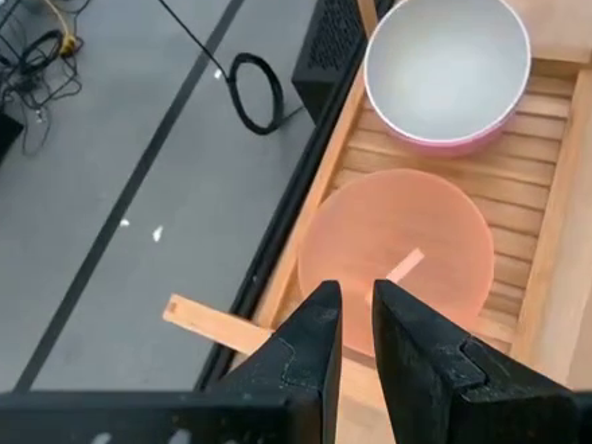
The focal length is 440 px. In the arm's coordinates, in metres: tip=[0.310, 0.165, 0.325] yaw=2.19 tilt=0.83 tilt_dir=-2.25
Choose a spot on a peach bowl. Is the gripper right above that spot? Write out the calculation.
Peach bowl: pixel (409, 248)
Going straight down, the gripper lands at: (441, 391)
Error right in the picture ~ -0.017 m
Error up in the picture ~ 0.137 m
Picture right, in the arm's axes = (cos(yaw), sin(yaw)) = (cos(2.19), sin(2.19)) = (-0.580, 0.814)
Picture up, in the arm's axes = (-sin(yaw), cos(yaw)) = (-0.814, -0.580)
Move = error right * picture right + error up * picture up = -0.017 * (-0.580, 0.814) + 0.137 * (-0.814, -0.580) = (-0.102, -0.093) m
Target = tip + move = (0.310, 0.165) + (-0.102, -0.093) = (0.208, 0.072) m
Distance to move = sqrt((-0.102)**2 + (-0.093)**2) = 0.138 m
Lined up (within 0.02 m)? 0.138 >= 0.02, so no
